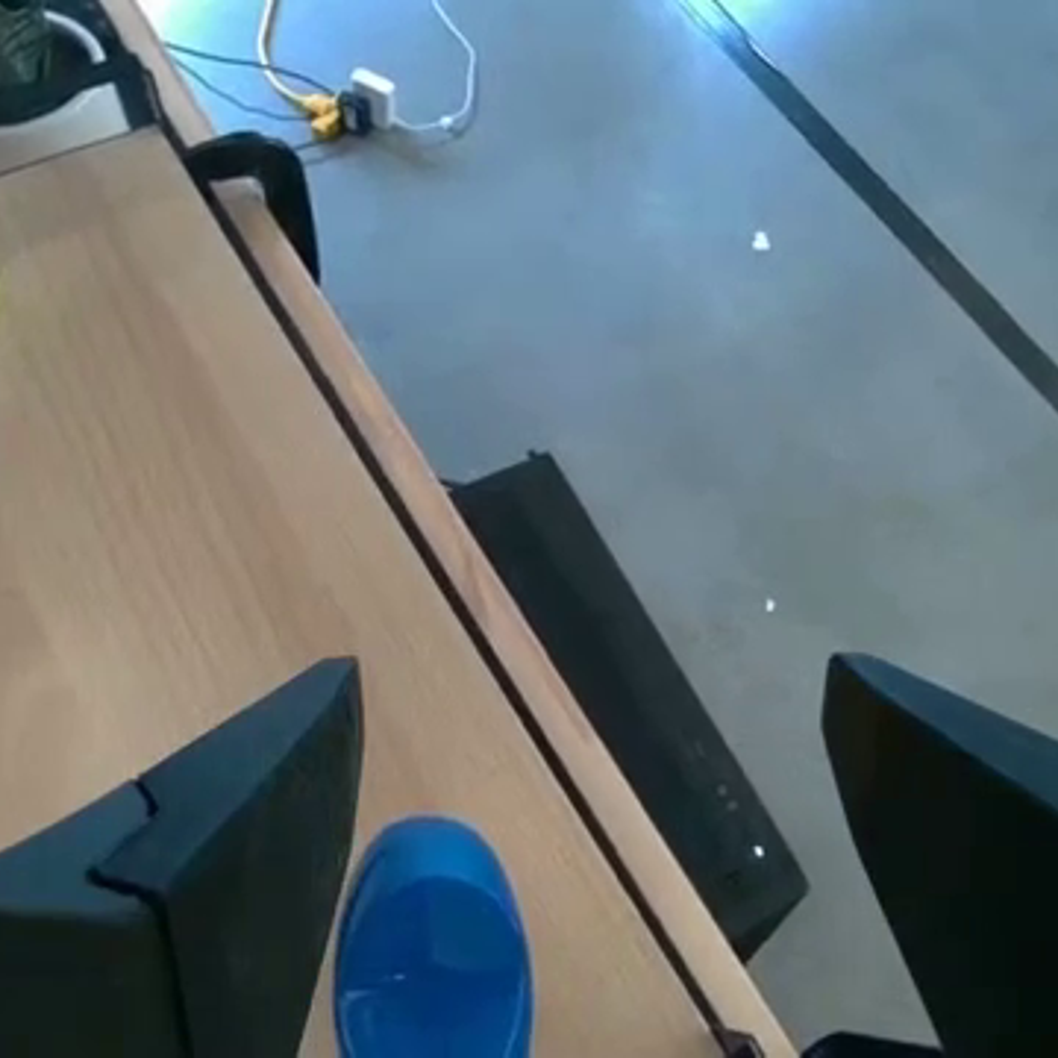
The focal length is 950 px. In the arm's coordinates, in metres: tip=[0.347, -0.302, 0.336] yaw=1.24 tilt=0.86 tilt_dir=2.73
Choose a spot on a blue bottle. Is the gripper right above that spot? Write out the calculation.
Blue bottle: pixel (436, 933)
Where the gripper would land: (516, 857)
Offset right in the picture: about -0.017 m
Offset up in the picture: about -0.016 m
Picture right, in the arm's axes = (cos(yaw), sin(yaw)) = (cos(1.24), sin(1.24)) = (0.325, 0.946)
Picture up, in the arm's axes = (-sin(yaw), cos(yaw)) = (-0.946, 0.325)
Move = offset right * picture right + offset up * picture up = -0.017 * (0.325, 0.946) + (-0.016) * (-0.946, 0.325) = (0.010, -0.021) m
New position = tip + move = (0.347, -0.302) + (0.010, -0.021) = (0.357, -0.323) m
Length of the move = sqrt(0.010^2 + (-0.021)^2) = 0.023 m
Lined up (within 0.02 m)? 0.023 >= 0.02, so no
